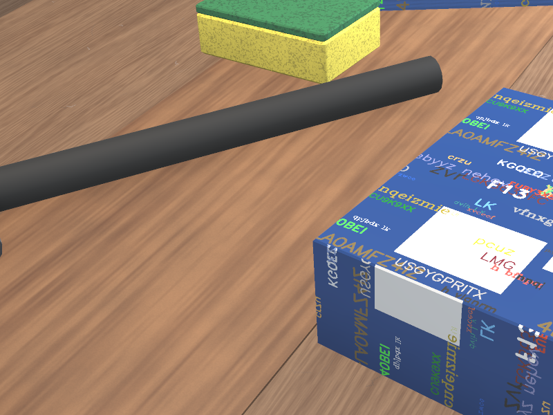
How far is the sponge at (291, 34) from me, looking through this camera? It's roughly 62.1 cm from the lens.
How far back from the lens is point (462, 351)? That's 35.5 cm.
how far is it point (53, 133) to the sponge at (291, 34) Close to 17.3 cm.
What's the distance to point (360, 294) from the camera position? Estimated at 37.8 cm.
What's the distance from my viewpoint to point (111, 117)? It's roughly 61.1 cm from the lens.
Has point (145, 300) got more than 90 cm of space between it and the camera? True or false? False.
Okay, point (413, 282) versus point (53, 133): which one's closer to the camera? It looks like point (413, 282) is nearer.
